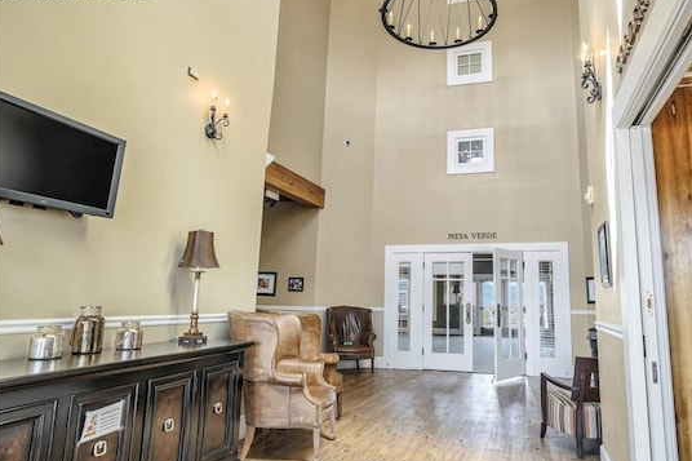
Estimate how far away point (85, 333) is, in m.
2.260
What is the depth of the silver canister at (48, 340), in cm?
204.9
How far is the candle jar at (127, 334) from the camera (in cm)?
245.9
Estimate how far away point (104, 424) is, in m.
2.018
